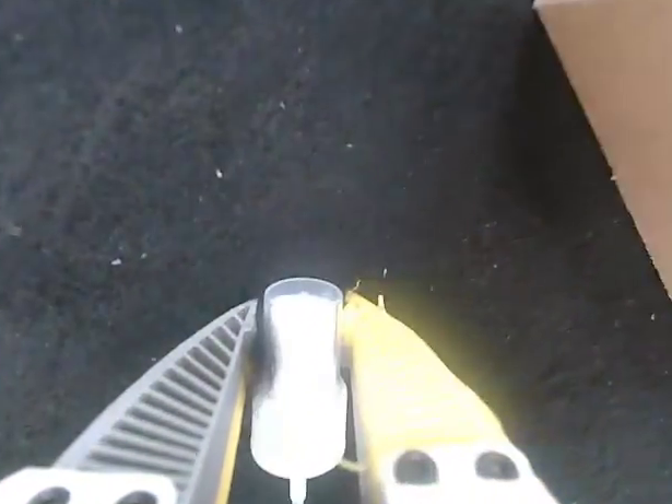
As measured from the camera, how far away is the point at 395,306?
0.128 metres

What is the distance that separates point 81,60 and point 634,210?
5.31 inches

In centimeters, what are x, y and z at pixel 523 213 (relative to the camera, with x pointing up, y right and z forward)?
(1.0, 4.7, 12.7)

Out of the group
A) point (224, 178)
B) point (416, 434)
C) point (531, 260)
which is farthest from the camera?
point (531, 260)

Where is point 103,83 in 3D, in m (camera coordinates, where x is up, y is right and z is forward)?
(0.034, -0.046, 0.098)

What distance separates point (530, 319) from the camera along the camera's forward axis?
0.454 ft

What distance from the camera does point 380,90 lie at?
109mm

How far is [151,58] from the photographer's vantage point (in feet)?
0.321

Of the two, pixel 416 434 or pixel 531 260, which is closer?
pixel 416 434

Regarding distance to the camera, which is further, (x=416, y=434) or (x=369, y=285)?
(x=369, y=285)

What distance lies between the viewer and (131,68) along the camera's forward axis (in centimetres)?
9.8

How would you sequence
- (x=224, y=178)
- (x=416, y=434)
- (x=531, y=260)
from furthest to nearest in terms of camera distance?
1. (x=531, y=260)
2. (x=224, y=178)
3. (x=416, y=434)

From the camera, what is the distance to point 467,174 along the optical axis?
0.120m

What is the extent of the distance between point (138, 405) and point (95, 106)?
5.9 centimetres

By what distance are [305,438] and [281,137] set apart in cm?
7.0

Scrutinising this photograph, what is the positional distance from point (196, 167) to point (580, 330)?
0.113 m

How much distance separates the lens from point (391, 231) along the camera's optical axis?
121 mm

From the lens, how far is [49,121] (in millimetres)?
98

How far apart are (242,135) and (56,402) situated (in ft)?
0.258

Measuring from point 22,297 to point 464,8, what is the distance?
115 mm

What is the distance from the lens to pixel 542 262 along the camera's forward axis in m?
0.133

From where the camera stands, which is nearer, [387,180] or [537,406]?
[387,180]

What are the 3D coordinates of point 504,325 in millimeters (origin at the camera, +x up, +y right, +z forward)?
(-20, 46, 137)
